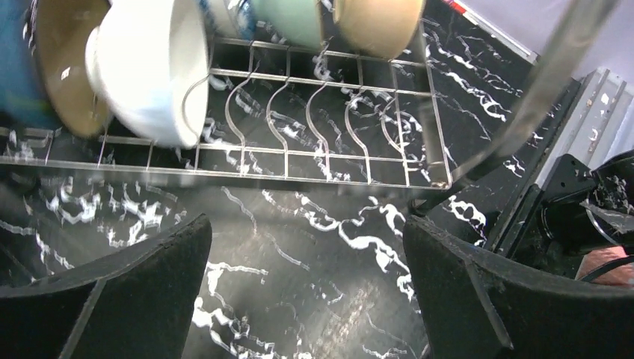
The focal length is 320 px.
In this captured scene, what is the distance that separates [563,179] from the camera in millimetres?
388

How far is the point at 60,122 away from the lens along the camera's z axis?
0.214 meters

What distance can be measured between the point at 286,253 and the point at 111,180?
17.9 centimetres

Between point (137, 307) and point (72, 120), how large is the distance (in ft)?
0.633

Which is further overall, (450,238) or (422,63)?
(422,63)

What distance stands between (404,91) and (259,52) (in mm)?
183

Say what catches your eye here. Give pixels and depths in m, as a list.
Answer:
- white bowl [149,67]: 0.199 m
- dish rack [314,153]: 0.350 m

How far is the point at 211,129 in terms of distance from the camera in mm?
339

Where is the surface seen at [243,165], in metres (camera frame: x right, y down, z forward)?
(-0.069, -0.017, 0.330)

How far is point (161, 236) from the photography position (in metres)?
0.111

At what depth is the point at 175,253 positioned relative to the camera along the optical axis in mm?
110

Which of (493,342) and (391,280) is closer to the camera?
(493,342)

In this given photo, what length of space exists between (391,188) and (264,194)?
13.3 cm

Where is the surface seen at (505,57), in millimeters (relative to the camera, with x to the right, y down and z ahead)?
(279, -181, 460)

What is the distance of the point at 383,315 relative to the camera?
0.301 metres

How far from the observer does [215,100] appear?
352 millimetres

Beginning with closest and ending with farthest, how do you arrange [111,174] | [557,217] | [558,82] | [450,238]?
[450,238], [558,82], [111,174], [557,217]

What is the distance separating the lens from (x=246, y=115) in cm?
35.2
